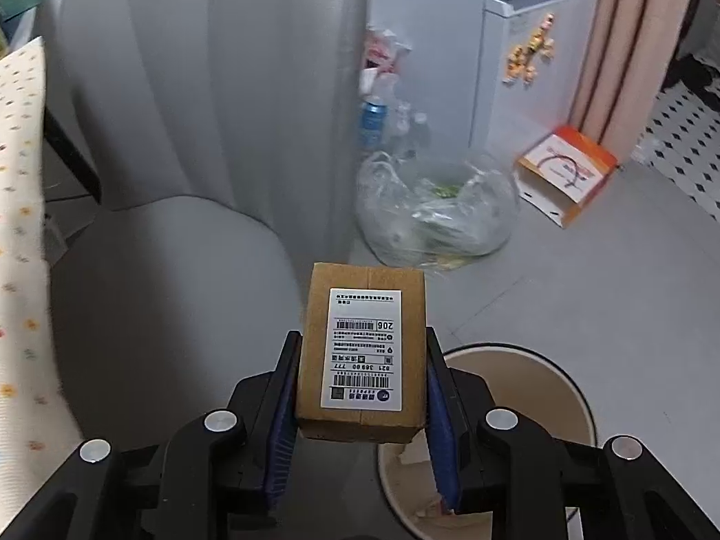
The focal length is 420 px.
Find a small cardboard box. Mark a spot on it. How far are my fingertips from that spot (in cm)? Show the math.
Where the fingertips would meet: pixel (356, 346), depth ≈ 13.1 cm
Small cardboard box: pixel (363, 352), depth ≈ 10.3 cm
Forward = object depth - fingertip depth = 10.3 - 13.1 = -2.8 cm
Right of the fingertips ≈ 0.2 cm
Down from the fingertips ≈ -0.6 cm
Distance = √(forward² + right² + down²) = √((-2.8)² + 0.2² + (-0.6)²) = 2.9 cm
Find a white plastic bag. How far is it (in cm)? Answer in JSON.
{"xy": [425, 212], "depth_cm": 89.2}
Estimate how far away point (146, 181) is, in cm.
57.7
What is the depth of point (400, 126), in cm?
99.4
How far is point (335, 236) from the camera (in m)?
0.380
